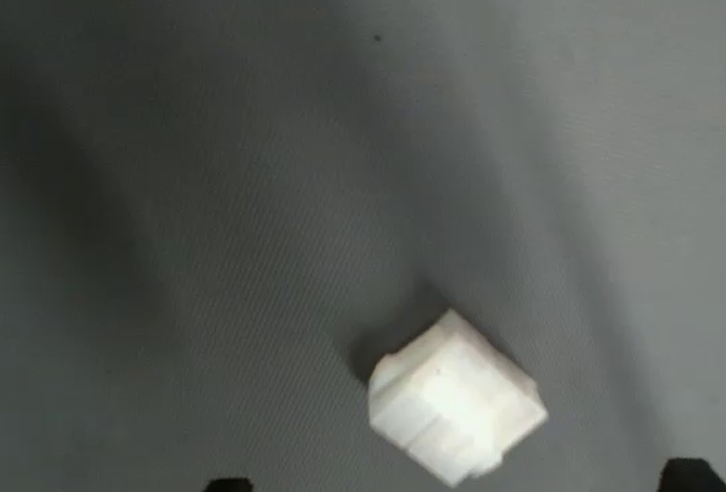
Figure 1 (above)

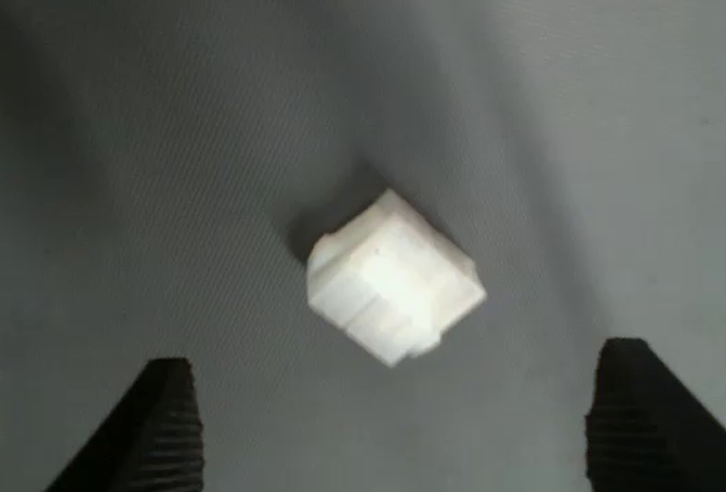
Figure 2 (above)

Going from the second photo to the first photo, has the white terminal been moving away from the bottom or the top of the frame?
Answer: the top
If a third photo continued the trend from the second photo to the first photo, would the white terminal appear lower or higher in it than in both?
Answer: lower
